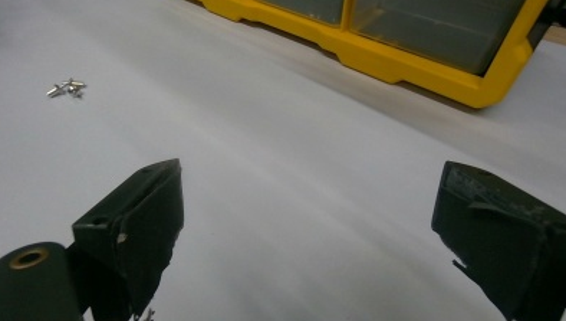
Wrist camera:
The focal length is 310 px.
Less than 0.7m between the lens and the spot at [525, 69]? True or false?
True.

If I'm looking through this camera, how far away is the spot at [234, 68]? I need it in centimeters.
28.8cm.

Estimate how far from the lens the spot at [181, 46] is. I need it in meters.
0.316m.

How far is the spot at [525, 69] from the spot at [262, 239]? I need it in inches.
11.1in.

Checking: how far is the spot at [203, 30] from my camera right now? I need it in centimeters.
33.9cm.

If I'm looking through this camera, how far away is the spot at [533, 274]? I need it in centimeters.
6.5cm.

